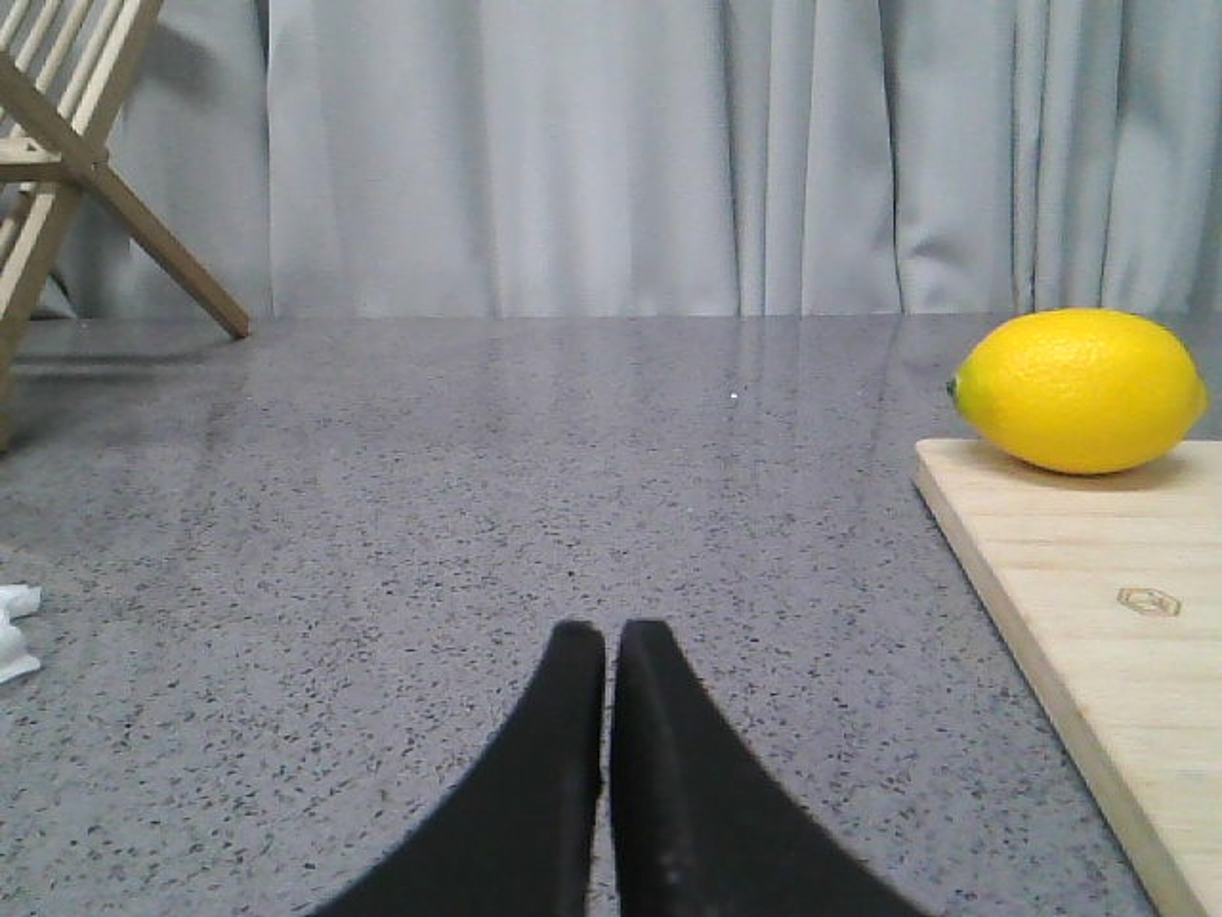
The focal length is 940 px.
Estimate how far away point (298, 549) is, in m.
0.372
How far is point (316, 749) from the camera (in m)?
0.258
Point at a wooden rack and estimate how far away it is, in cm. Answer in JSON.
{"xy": [77, 134], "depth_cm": 50.2}
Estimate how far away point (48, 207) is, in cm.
49.8
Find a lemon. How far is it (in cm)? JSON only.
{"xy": [1083, 392], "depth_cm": 34.4}
